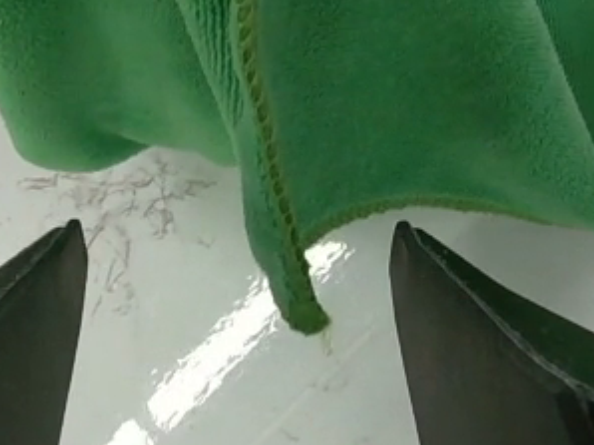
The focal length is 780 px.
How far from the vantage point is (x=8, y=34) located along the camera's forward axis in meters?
0.155

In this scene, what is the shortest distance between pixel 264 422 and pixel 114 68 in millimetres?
143

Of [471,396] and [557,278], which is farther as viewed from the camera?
[557,278]

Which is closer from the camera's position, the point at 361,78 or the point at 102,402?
the point at 361,78

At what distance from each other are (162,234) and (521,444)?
21.7 cm

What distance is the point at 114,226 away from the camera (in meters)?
0.298

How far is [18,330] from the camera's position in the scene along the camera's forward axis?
4.26 inches

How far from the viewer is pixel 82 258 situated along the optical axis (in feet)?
0.500

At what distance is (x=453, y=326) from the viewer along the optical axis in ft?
0.378

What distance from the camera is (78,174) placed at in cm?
30.6

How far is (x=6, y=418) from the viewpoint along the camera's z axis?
0.105m

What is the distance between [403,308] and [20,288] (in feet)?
0.231

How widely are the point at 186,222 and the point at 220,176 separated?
2.1 cm

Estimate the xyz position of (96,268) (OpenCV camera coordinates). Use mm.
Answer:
(-77, 17, 297)

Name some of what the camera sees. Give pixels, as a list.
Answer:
- green towel [290, 282]

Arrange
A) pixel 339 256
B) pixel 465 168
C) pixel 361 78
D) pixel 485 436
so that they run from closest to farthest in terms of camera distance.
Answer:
pixel 485 436 < pixel 361 78 < pixel 465 168 < pixel 339 256

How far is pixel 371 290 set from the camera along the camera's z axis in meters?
0.266

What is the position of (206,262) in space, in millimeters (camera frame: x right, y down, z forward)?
(-33, 14, 284)
